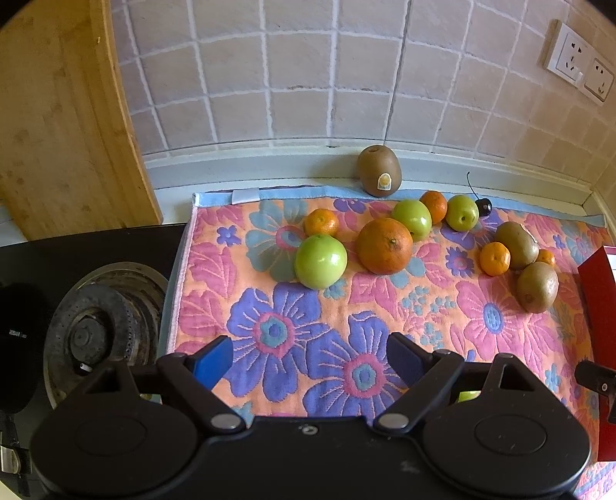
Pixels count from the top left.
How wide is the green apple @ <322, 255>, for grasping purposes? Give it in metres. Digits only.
0.049
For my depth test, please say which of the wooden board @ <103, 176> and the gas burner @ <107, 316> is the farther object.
wooden board
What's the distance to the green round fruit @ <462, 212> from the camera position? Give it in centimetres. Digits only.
31.4
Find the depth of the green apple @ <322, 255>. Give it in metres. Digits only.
0.267
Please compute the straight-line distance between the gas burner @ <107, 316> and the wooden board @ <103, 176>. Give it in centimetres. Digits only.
17.1
